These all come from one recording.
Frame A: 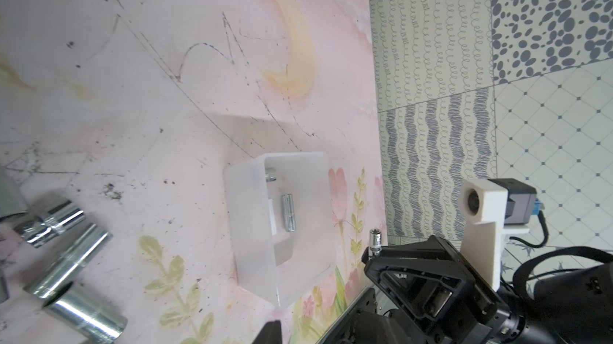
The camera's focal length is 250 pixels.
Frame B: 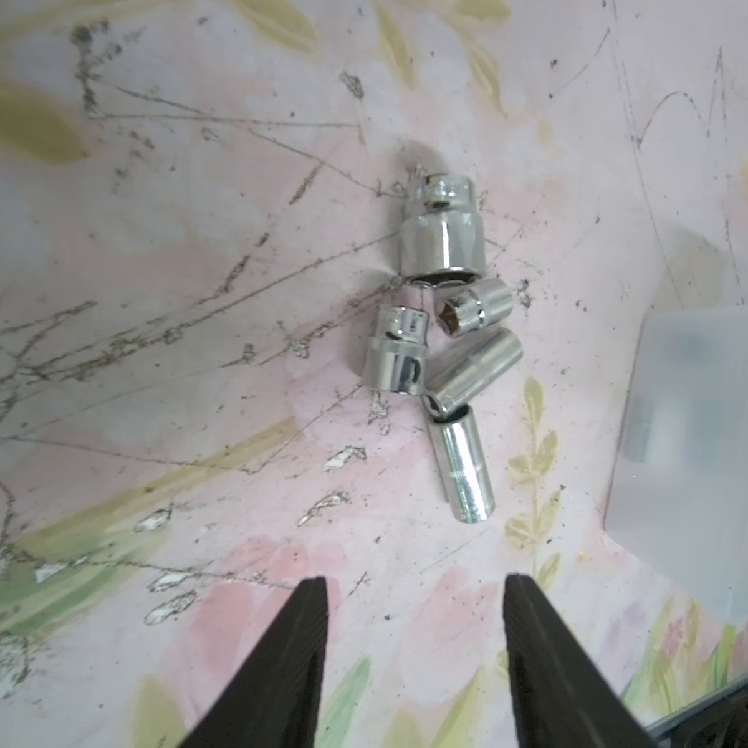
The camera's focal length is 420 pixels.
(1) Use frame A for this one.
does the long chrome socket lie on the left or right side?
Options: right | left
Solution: left
